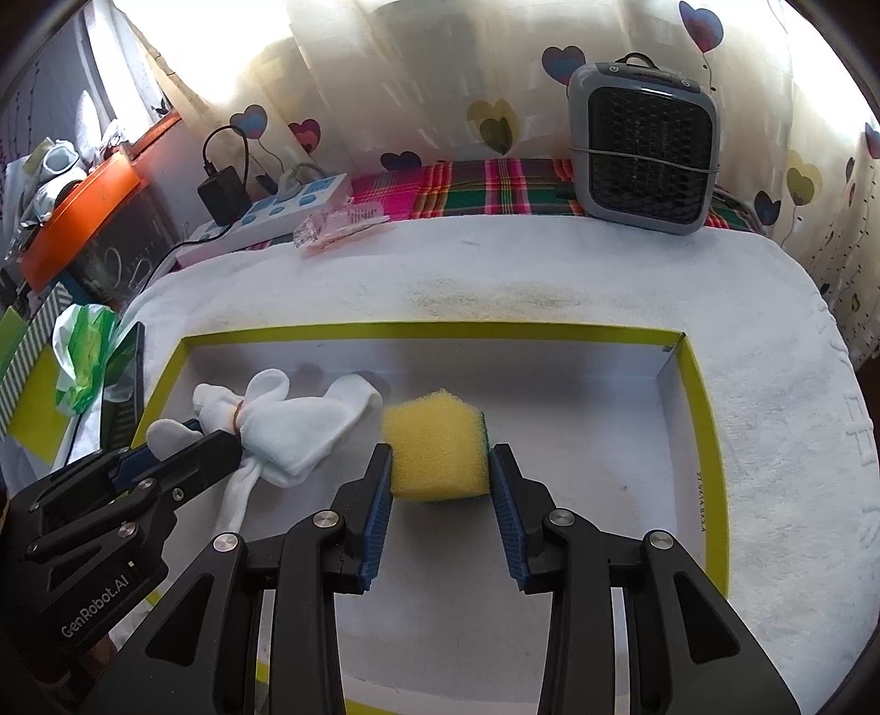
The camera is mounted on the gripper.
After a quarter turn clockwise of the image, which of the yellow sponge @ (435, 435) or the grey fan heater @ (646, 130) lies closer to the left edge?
the yellow sponge
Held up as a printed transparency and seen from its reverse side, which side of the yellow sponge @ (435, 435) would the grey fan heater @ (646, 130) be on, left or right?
left
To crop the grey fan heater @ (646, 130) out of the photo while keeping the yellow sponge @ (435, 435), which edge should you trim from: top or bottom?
top
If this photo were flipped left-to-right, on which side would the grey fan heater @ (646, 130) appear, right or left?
left
